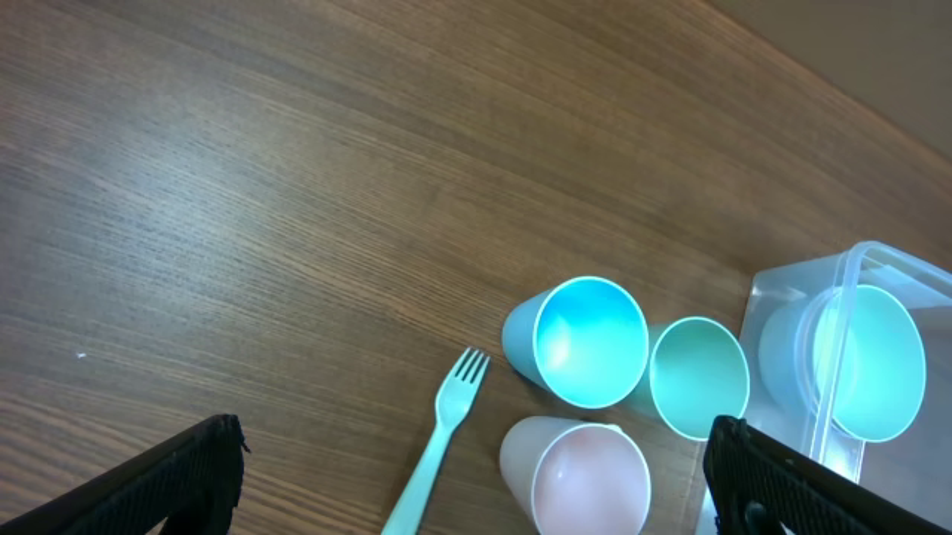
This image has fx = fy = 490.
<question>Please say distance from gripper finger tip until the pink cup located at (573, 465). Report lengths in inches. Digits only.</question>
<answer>8.8</answer>
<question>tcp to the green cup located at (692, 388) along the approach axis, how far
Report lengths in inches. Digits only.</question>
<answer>7.6</answer>
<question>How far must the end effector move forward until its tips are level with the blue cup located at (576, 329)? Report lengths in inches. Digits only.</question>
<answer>8.9</answer>
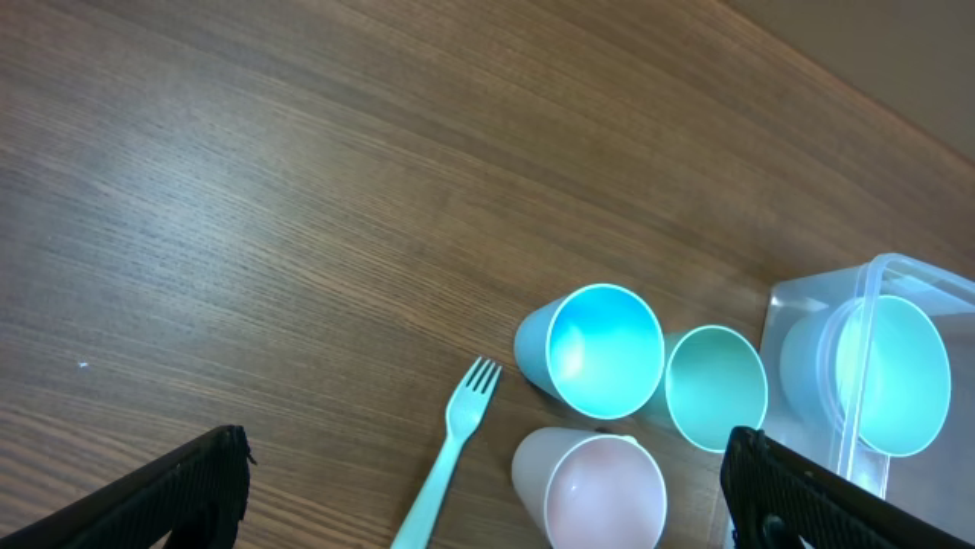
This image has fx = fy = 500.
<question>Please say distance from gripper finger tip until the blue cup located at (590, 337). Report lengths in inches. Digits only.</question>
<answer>10.5</answer>
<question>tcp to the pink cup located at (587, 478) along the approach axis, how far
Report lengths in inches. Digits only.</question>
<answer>5.5</answer>
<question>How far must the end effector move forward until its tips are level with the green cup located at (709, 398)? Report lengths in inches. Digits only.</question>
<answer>7.6</answer>
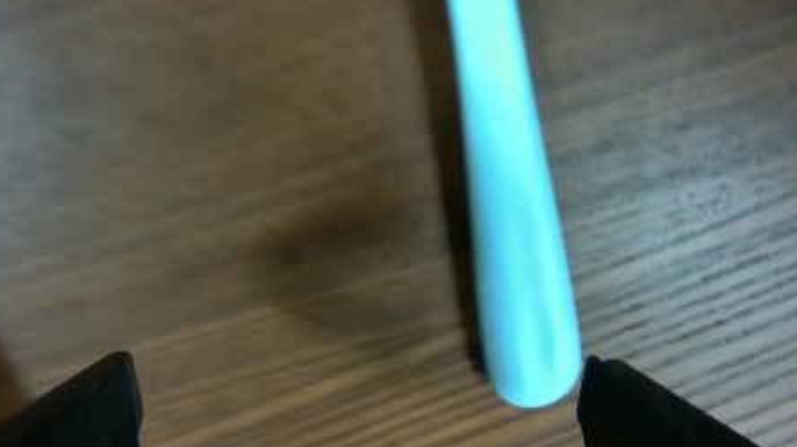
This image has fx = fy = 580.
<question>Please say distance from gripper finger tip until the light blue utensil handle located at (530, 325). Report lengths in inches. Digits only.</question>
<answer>2.0</answer>
